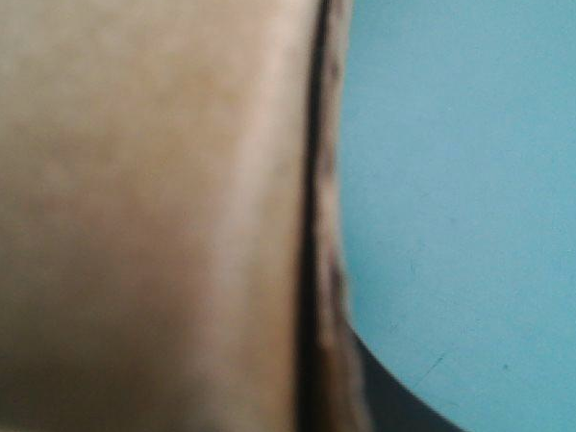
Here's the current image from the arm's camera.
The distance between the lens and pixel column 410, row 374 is 286 mm.
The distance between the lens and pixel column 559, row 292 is 285 mm.
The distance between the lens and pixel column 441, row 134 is 293 mm.
